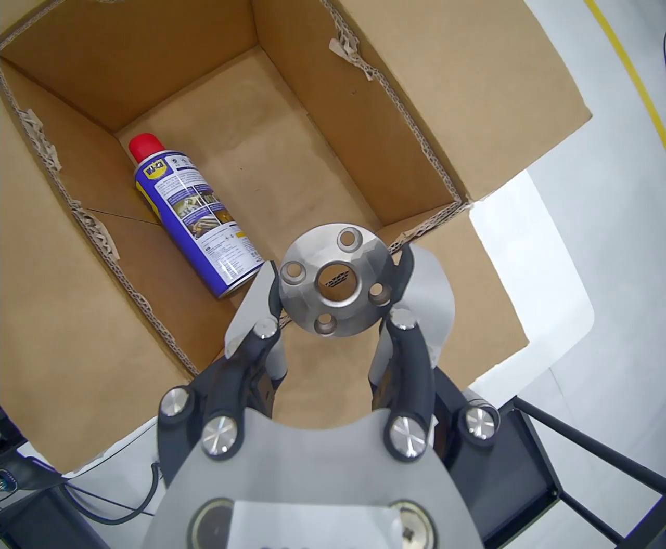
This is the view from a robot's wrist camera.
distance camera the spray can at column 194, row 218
0.246 m.
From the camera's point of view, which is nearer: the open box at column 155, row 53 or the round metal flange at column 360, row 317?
The round metal flange.
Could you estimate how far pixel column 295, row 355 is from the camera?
0.172 m.
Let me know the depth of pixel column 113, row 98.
0.253 m.
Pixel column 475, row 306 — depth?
0.183 m.
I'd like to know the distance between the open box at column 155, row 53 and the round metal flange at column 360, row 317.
0.337 m.
